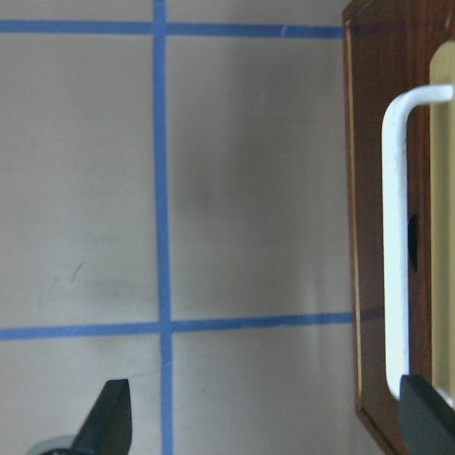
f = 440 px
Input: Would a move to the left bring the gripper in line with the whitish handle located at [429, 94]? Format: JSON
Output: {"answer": false}
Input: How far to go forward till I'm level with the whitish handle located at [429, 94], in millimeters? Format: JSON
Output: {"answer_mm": 68}
